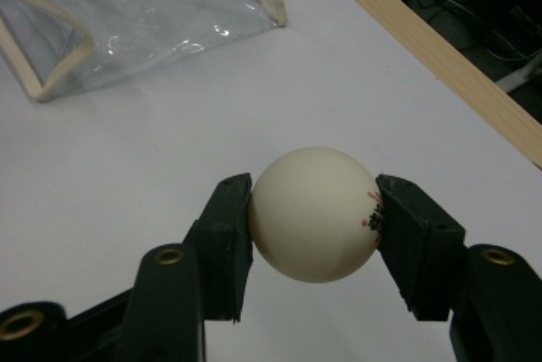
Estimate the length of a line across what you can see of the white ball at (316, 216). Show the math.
Physical span: about 3.7 cm
Edges: (316, 147), (316, 282)
Span in the image = 282 - 147 = 135 px
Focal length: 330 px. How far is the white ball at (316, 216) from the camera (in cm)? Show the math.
Depth = focal length * physical span / span in the image = 330 * 3.7 / 135 = 9.0 cm
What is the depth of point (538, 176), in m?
0.32
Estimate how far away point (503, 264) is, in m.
0.07
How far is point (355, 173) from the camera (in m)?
0.09
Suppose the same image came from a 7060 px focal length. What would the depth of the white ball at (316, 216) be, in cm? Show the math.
Depth = focal length * physical span / span in the image = 7060 * 3.7 / 135 = 193.5 cm
